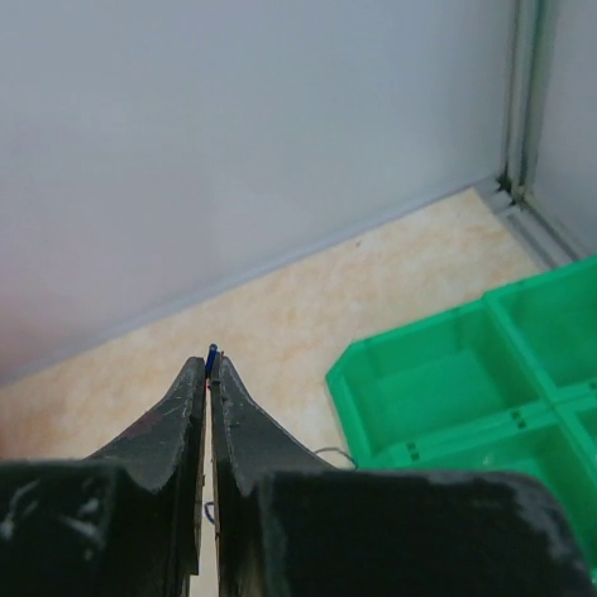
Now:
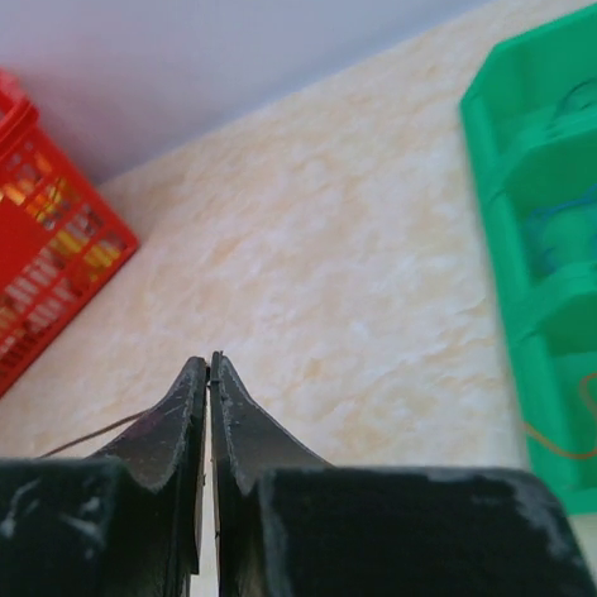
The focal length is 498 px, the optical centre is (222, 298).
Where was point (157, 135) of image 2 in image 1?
[25, 354]
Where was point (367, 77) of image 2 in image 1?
[233, 312]
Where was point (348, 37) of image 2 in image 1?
[211, 272]
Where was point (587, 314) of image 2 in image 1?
out of view
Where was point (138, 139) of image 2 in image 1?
[3, 359]
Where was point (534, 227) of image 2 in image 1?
hidden
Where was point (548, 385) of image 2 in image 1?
out of view
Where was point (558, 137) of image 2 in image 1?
[420, 459]
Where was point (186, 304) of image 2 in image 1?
hidden
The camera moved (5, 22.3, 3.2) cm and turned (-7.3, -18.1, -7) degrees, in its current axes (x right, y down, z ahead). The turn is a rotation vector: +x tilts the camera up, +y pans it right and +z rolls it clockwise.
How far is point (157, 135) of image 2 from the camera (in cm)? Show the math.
Same point in image 1: (25, 354)
Lens distortion: small
With the camera's turn undone = (25, 354) rotated by (7.3, 18.1, 7) degrees = (191, 275)
Parallax in y = 275 − 135 = 140 px
Pixels from centre = 275 − 298 = -23 px
Depth = (focal length × move down − pixels from centre × move ahead) / parallax = (498 × 22.3 − (-23) × 3.2) / 140 = (11105.4 − (-73.6)) / 140 = 11179 / 140 = 79.8 cm
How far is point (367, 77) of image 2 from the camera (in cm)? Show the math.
Same point in image 1: (233, 312)
Lens distortion: small
With the camera's turn undone = (233, 312) rotated by (7.3, 18.1, 7) degrees = (399, 258)
Parallax in y = 258 − 77 = 181 px
Pixels from centre = 258 − 298 = -40 px
Depth = (focal length × move down − pixels from centre × move ahead) / parallax = (498 × 22.3 − (-40) × 3.2) / 181 = (11105.4 − (-128)) / 181 = 11233.4 / 181 = 62.1 cm
